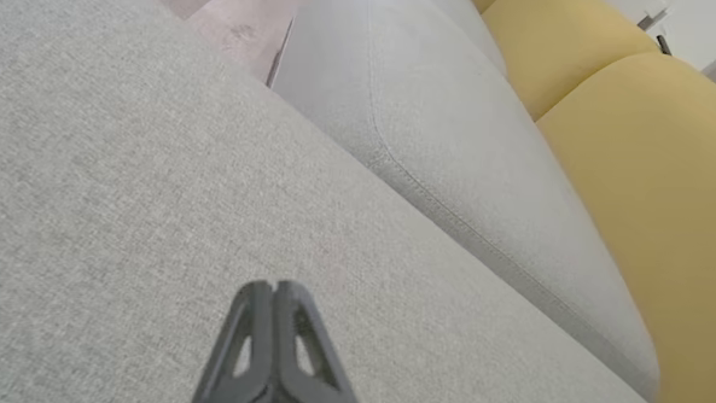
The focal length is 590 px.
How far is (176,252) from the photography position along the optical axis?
199 mm

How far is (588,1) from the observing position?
6.728ft

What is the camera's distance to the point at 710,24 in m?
1.967

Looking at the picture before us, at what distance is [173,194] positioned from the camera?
220 mm

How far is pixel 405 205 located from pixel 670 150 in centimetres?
96.6

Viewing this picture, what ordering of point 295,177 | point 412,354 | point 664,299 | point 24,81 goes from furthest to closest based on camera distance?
point 664,299, point 295,177, point 412,354, point 24,81

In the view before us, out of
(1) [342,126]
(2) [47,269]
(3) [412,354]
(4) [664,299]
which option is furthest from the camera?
(4) [664,299]

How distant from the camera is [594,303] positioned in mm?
741

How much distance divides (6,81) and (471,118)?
2.252 ft

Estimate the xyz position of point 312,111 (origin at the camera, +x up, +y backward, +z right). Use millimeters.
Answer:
(113, -753, -60)

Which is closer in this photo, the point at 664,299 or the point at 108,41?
the point at 108,41

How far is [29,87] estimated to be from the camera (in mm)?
204

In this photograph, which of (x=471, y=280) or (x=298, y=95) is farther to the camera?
(x=298, y=95)

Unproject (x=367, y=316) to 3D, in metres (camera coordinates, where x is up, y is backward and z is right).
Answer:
(-0.051, -0.259, 0.004)

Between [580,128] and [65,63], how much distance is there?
1.428m

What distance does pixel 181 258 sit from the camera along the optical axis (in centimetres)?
19.9

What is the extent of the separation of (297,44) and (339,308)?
93.6 cm

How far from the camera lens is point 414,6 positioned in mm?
1197

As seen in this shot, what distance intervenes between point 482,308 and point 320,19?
87.3 cm

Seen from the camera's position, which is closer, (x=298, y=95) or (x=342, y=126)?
(x=342, y=126)

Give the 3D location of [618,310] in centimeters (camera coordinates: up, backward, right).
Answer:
(-13.9, -78.5, 32.5)

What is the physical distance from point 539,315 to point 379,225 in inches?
7.42

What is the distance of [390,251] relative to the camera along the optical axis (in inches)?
12.85
